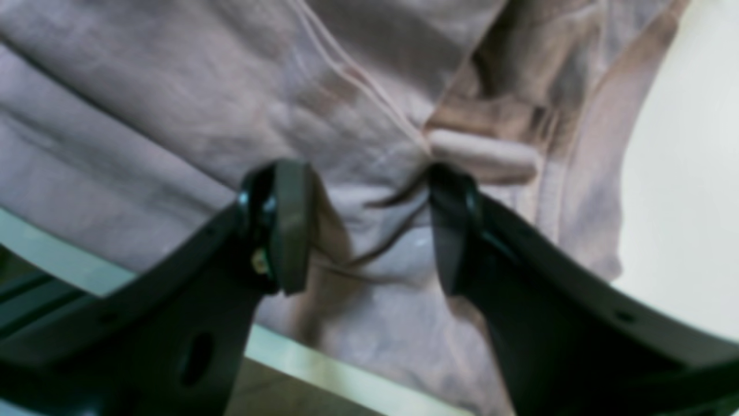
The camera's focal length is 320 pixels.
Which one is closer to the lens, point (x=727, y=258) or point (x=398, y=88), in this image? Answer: Point (x=398, y=88)
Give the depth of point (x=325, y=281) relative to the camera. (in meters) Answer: 0.115 m
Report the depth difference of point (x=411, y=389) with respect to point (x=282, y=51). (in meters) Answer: 0.022 m
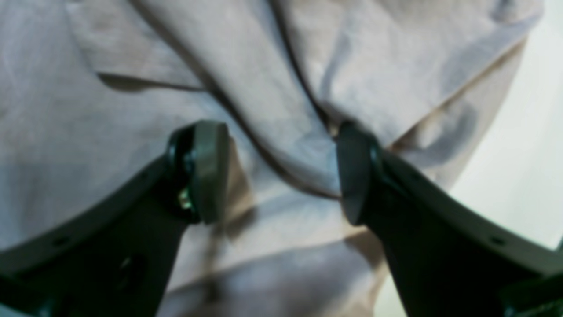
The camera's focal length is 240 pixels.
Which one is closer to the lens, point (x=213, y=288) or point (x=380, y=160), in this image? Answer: Point (x=380, y=160)
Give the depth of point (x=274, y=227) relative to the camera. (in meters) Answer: 0.129 m
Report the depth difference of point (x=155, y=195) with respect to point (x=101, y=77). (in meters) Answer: -0.035 m
